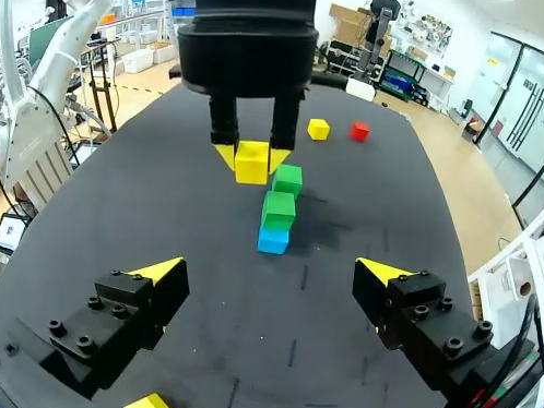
[request] To list the blue cube at (273, 242) ahead of the red cube at (361, 131) when naming things across the image from one edge to the other, which edge, left or right, do you begin at?
[reply] Left.
[request] With the camera turned upside down around its lens axis, which side of the red cube at (361, 131) would the blue cube at (273, 242) be on, right or left?
[reply] Right.
[request] Relative to the green cube at (280, 204), does the red cube at (361, 131) belong to the foreground or the background of the shot?
[reply] The background.
[request] First claim: the red cube at (361, 131) is nearer the camera than the green cube at (280, 204). Second claim: the green cube at (280, 204) is nearer the camera than the red cube at (361, 131). Which is true, the second claim or the first claim?
[reply] The second claim.
